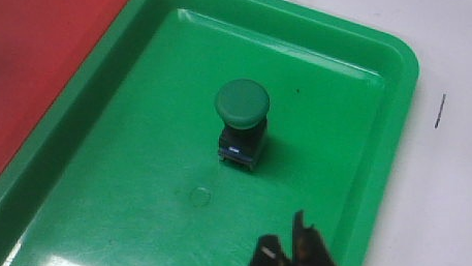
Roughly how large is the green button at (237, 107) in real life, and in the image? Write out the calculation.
Actual size: about 3.6 cm
Endpoints: (223, 120), (261, 86)
Size in pixels = sqrt((261 - 223)^2 + (120 - 86)^2) = 51 px
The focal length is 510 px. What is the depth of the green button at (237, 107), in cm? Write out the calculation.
Distance from the camera = focal length * actual size / size in pixels = 510 * 3.6 / 51 = 36.0 cm
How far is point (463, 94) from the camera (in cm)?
45.9
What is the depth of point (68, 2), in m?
0.479
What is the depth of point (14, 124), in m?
0.410
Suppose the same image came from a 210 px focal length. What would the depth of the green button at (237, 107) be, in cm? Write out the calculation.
Distance from the camera = focal length * actual size / size in pixels = 210 * 3.6 / 51 = 14.8 cm
